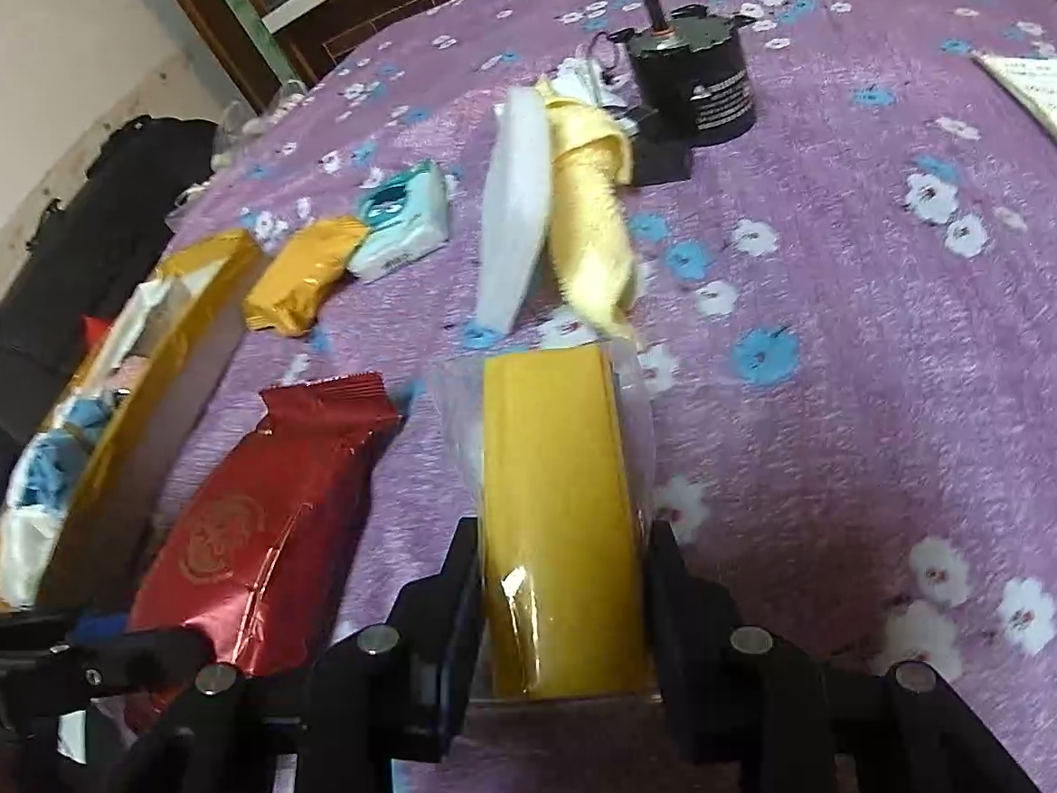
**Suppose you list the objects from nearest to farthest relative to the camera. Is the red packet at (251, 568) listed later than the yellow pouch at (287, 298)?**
No.

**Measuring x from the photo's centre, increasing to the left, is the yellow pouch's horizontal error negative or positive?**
Positive.

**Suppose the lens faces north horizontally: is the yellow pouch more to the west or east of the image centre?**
West.

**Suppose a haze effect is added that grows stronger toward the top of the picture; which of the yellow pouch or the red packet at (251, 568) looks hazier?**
The yellow pouch.

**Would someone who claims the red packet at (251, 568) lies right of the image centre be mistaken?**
Yes.

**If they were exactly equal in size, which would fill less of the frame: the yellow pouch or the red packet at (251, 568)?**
The yellow pouch.

